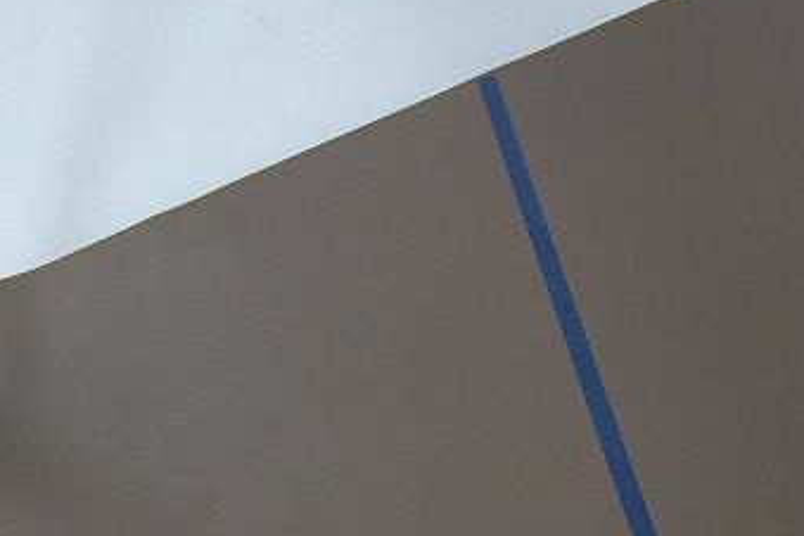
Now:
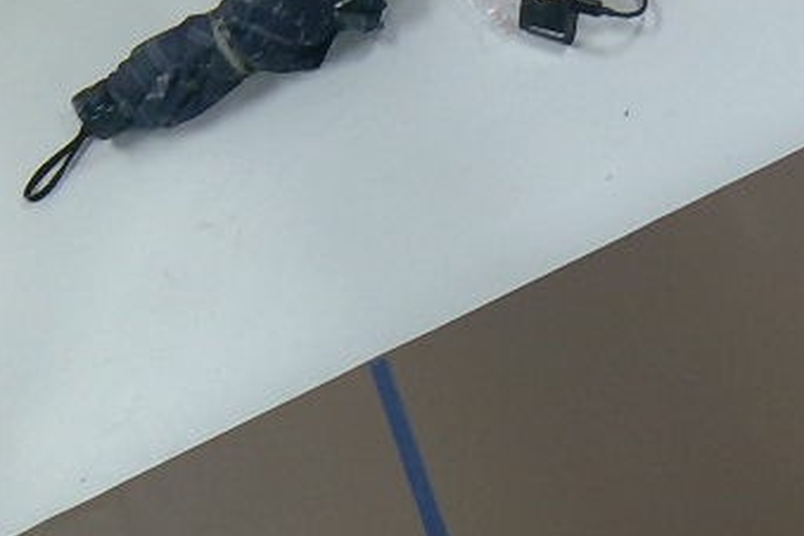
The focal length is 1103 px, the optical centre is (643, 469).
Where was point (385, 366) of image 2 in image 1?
[493, 80]
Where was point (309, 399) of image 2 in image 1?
[416, 111]
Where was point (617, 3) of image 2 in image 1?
out of view
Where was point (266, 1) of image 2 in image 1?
out of view
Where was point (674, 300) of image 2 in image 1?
[798, 23]
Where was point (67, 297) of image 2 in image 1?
[160, 39]
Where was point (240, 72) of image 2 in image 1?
out of view
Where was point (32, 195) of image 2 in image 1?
out of view
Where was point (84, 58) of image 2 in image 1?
out of view
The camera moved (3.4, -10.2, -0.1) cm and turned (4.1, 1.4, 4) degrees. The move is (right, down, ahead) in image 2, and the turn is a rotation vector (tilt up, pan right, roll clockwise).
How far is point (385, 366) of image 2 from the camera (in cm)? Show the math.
Match in image 1: (493, 80)
Lens distortion: small
Without the rotation = (493, 80) rotated by (-4.1, -1.4, -4) degrees = (445, 177)
Disparity in y = 177 − 366 = -189 px
Pixels from centre = 177 − 469 = -292 px
Depth = (focal length × move down − pixels from centre × move ahead) ÷ disparity = (1103 × (-10.2) − (-292) × (-0.1)) ÷ (-189) = (-11250.6 − 29.2) ÷ (-189) = -11279.8 ÷ (-189) = 59.7 cm
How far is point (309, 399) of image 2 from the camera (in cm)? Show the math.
Match in image 1: (416, 111)
Lens distortion: small
Without the rotation = (416, 111) rotated by (-4.1, -1.4, -4) degrees = (371, 212)
Disparity in y = 212 − 399 = -187 px
Pixels from centre = 212 − 469 = -257 px
Depth = (focal length × move down − pixels from centre × move ahead) ÷ disparity = (1103 × (-10.2) − (-257) × (-0.1)) ÷ (-187) = (-11250.6 − 25.7) ÷ (-187) = -11276.3 ÷ (-187) = 60.3 cm
